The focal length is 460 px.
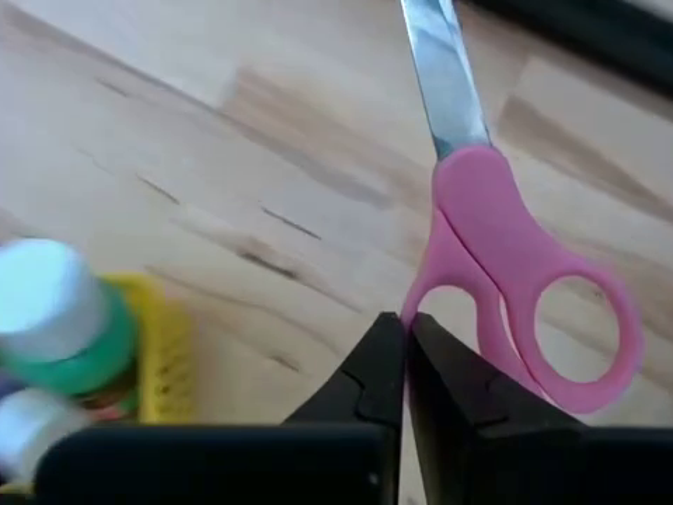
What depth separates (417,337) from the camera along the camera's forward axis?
0.09 metres

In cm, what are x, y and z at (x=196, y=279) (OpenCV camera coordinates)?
(-6.3, 1.2, 21.1)

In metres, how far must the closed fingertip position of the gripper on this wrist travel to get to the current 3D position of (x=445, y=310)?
0.10

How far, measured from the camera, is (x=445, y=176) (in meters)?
0.10

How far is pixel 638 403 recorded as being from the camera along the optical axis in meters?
0.19

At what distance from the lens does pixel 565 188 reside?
0.645ft

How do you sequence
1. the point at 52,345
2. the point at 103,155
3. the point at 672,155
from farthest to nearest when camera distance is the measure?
the point at 103,155, the point at 672,155, the point at 52,345

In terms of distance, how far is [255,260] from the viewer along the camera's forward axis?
0.21 meters

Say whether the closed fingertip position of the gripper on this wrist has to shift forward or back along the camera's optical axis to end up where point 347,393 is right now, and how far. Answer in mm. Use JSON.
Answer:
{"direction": "back", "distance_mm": 42}

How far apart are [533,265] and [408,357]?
3.8 centimetres

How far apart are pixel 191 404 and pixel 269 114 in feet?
0.44

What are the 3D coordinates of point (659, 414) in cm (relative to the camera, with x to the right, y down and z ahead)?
(14.0, 7.0, 18.7)

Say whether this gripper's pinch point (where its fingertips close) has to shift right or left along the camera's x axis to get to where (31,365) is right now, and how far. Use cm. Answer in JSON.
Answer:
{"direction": "left", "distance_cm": 10.0}

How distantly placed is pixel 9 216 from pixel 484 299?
224 mm

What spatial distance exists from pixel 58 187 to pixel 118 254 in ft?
0.14

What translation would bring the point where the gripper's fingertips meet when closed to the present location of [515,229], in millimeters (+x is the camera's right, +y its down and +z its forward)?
(24, -24, -8)

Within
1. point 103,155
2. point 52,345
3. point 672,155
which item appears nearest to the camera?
point 52,345

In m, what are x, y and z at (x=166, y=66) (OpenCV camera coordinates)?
(-0.080, -0.088, 0.219)

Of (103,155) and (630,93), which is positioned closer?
(630,93)

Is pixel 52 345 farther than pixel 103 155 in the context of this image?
No

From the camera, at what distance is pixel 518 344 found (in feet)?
0.34

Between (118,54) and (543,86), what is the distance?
20.0 cm

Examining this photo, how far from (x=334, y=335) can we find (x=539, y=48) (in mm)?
160

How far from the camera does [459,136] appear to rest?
101mm

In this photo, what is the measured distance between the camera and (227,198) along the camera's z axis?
212mm

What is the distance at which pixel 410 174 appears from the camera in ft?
0.67
